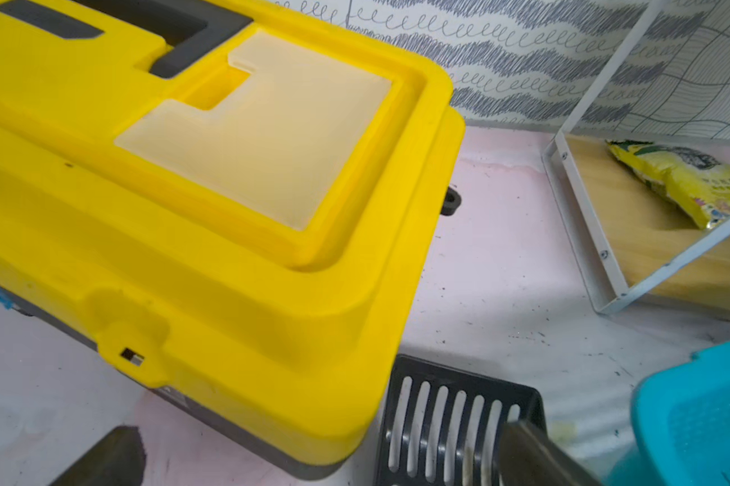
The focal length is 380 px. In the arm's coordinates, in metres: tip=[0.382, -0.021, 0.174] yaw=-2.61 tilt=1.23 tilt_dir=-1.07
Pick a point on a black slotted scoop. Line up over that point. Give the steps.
Black slotted scoop: at (450, 410)
Where the gripper would land: (322, 448)
Gap right in the picture ~ 0.094 m
Gap up in the picture ~ 0.059 m
Picture right, in the arm's axes = (cos(yaw), sin(yaw)) = (cos(-2.61), sin(-2.61)) = (-0.862, -0.507)
Picture up, in the arm's axes = (-sin(yaw), cos(yaw)) = (0.507, -0.862)
Move = gap right * picture right + gap up * picture up = 0.094 * (-0.862, -0.507) + 0.059 * (0.507, -0.862) = (-0.051, -0.099) m
Target = tip + move = (0.382, -0.021) + (-0.051, -0.099) = (0.331, -0.120) m
Length of the move = sqrt((-0.051)**2 + (-0.099)**2) = 0.111 m
Lined up already (within 0.02 m)? 0.111 >= 0.02, so no
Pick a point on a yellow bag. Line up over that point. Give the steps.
Yellow bag: at (708, 187)
Where the gripper would land: (322, 448)
Gap right in the picture ~ 0.360 m
Gap up in the picture ~ 0.233 m
Picture right, in the arm's axes = (cos(yaw), sin(yaw)) = (cos(-2.61), sin(-2.61)) = (-0.862, -0.507)
Picture up, in the arm's axes = (-sin(yaw), cos(yaw)) = (0.507, -0.862)
Move = gap right * picture right + gap up * picture up = 0.360 * (-0.862, -0.507) + 0.233 * (0.507, -0.862) = (-0.192, -0.383) m
Target = tip + move = (0.382, -0.021) + (-0.192, -0.383) = (0.190, -0.404) m
Length of the move = sqrt((-0.192)**2 + (-0.383)**2) = 0.428 m
Lined up already (within 0.02 m)? 0.428 >= 0.02, so no
